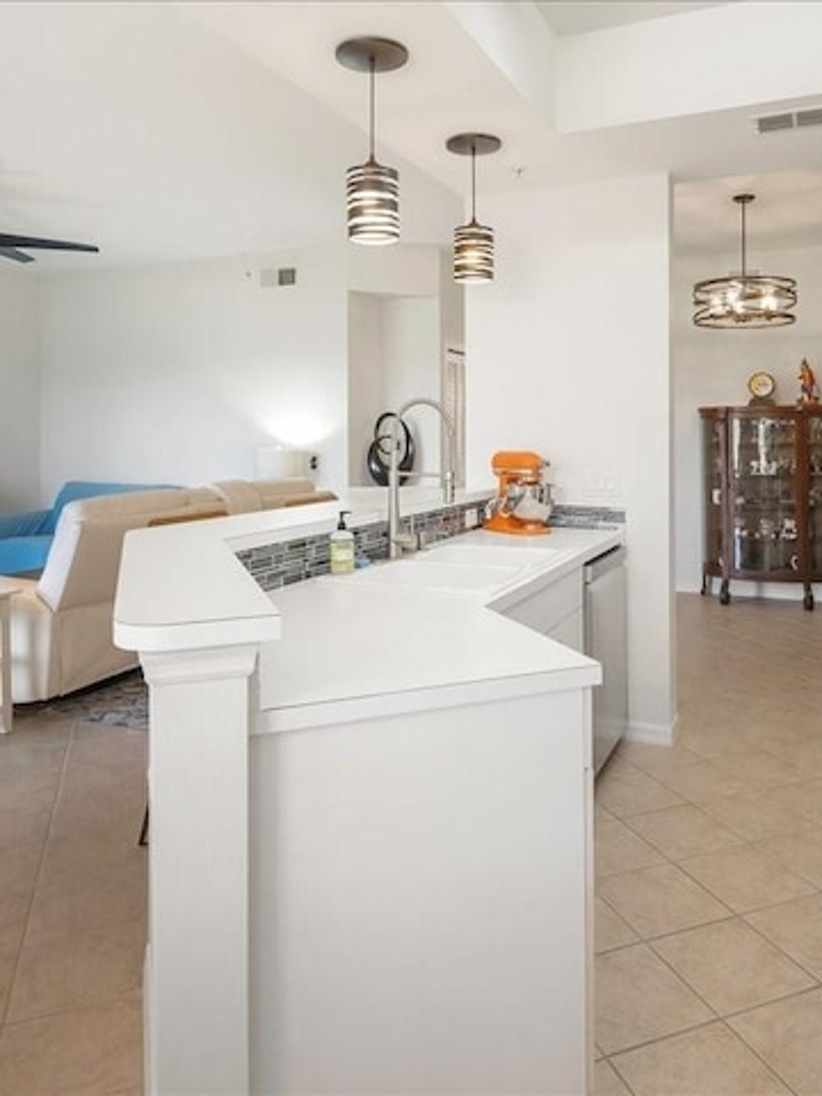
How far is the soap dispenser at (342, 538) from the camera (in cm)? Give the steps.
Opposite edges: (342, 510), (342, 574)
Physical span ≈ 18.5 cm
Span in pixels = 574 − 510 = 64 px
Focal length ≈ 860 px
Distance = focal length × physical span / span in pixels = 860 × 18.5 / 64 = 248.6 cm
